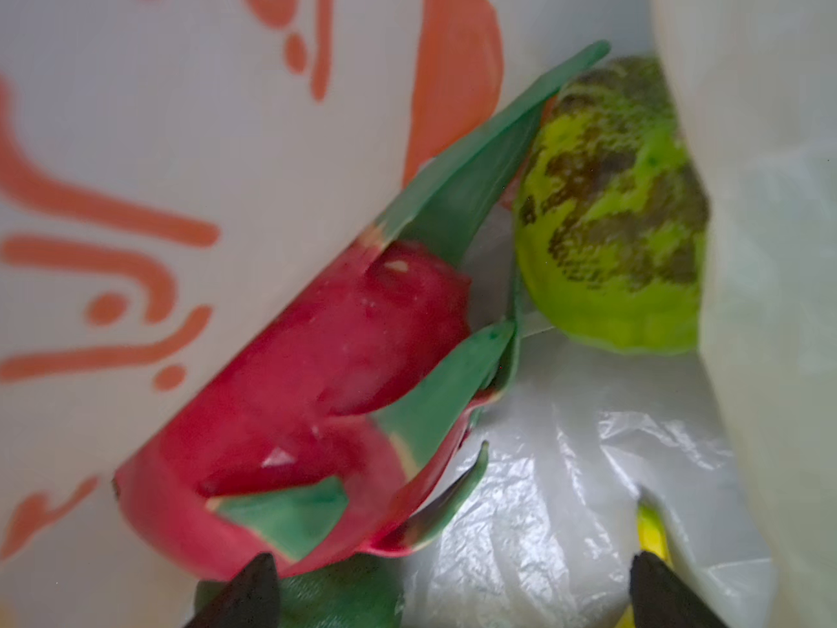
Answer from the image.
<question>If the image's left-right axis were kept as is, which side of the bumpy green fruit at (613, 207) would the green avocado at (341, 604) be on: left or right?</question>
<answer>Left</answer>
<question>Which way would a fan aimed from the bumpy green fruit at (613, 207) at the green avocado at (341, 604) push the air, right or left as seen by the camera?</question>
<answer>Left</answer>
